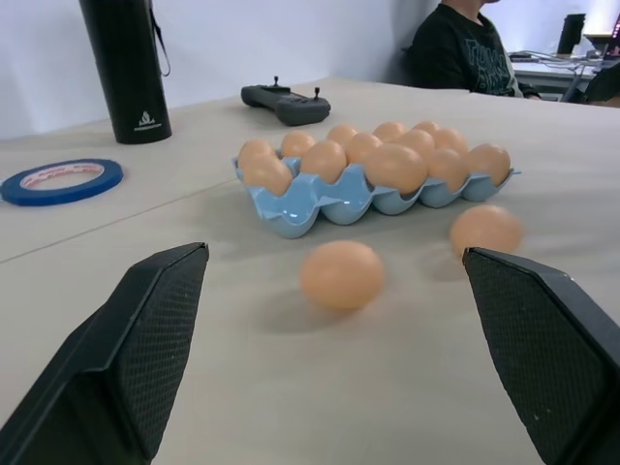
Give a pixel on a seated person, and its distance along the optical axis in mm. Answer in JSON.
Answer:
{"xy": [465, 47], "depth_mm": 1090}

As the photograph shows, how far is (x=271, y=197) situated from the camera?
0.313m

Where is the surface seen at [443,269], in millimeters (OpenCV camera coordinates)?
(93, 24, 260)

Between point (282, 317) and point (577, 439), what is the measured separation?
169 mm

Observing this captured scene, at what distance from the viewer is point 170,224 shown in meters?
0.333

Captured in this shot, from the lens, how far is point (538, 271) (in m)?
0.075

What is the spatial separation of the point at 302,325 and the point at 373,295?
4.3 cm

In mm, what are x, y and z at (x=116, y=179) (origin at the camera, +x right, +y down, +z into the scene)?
(-211, -61, 419)

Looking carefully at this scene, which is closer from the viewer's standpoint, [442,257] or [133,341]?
[133,341]

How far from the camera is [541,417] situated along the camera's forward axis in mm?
70

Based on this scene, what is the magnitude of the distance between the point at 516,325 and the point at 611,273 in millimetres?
234

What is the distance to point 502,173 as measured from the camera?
333 millimetres

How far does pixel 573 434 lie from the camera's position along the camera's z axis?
0.063 m

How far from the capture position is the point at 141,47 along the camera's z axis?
507 millimetres

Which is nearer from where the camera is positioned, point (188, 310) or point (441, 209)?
point (188, 310)

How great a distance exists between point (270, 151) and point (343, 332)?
21.8cm

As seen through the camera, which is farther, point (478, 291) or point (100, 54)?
point (100, 54)

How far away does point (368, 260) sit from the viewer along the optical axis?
0.213 metres
